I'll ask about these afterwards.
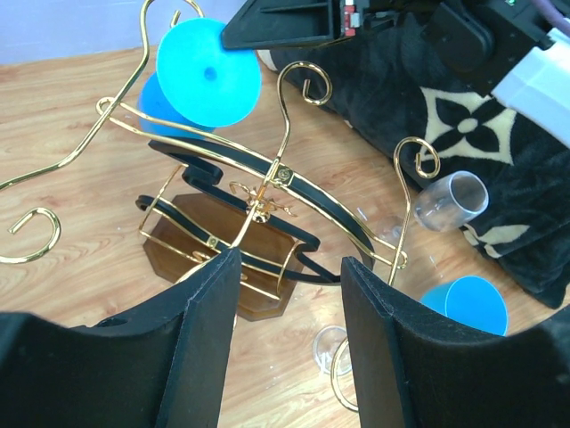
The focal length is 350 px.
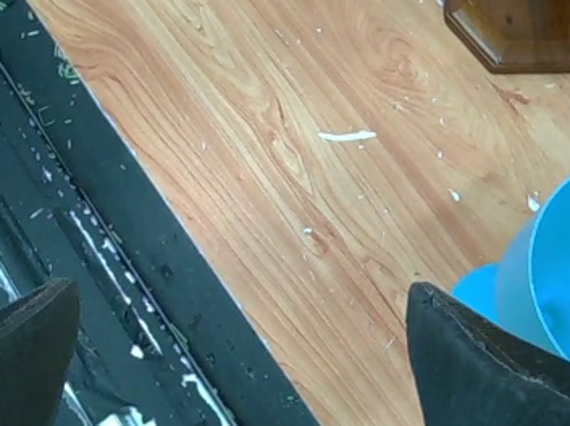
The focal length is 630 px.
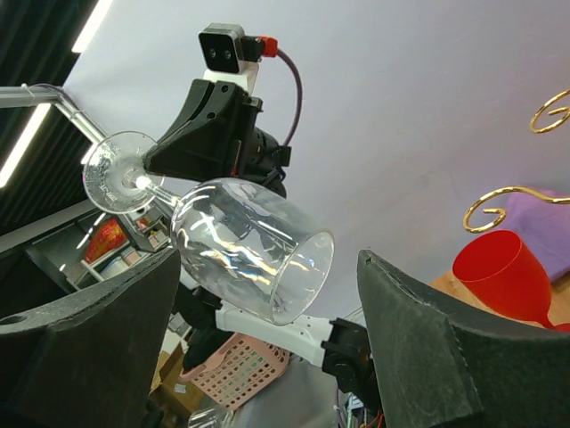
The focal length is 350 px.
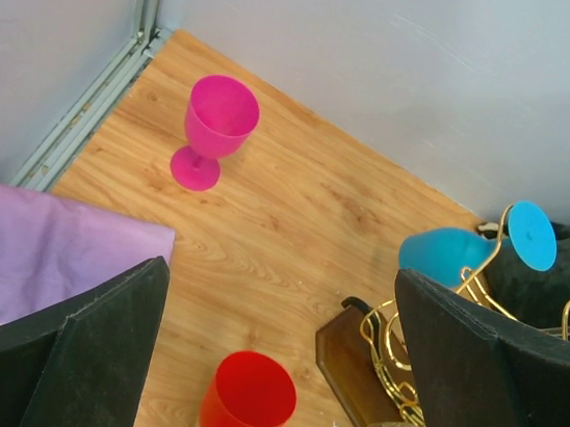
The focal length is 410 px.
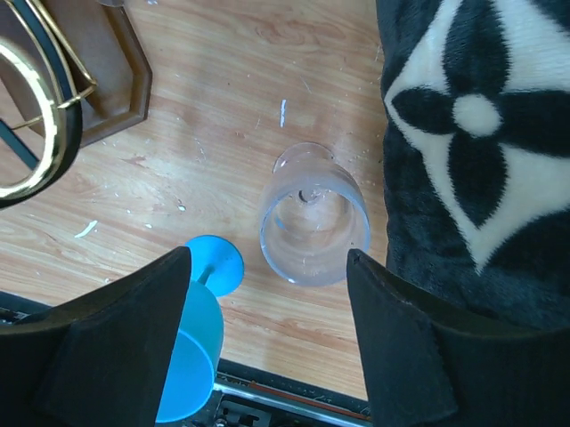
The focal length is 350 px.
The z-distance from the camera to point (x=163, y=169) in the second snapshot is 37.5 centimetres.
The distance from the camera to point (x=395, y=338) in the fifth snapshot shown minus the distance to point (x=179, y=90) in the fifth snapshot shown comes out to -25.1 centimetres.
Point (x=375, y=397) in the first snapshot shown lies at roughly 8.6 centimetres from the camera.
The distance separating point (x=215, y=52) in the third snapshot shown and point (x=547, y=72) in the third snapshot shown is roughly 62.6 centimetres.
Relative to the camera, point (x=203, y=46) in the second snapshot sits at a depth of 39.7 centimetres.
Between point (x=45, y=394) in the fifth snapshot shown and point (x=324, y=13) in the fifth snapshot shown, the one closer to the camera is point (x=45, y=394) in the fifth snapshot shown.
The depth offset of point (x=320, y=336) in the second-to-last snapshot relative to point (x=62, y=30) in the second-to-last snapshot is 11.5 centimetres.
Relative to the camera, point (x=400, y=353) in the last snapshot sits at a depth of 8.3 centimetres.
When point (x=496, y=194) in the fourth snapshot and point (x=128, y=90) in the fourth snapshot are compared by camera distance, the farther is point (x=496, y=194) in the fourth snapshot.
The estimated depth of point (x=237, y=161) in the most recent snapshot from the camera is 35.4 centimetres.
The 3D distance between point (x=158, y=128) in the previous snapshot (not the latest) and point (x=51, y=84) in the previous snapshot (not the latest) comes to 15.0 centimetres.
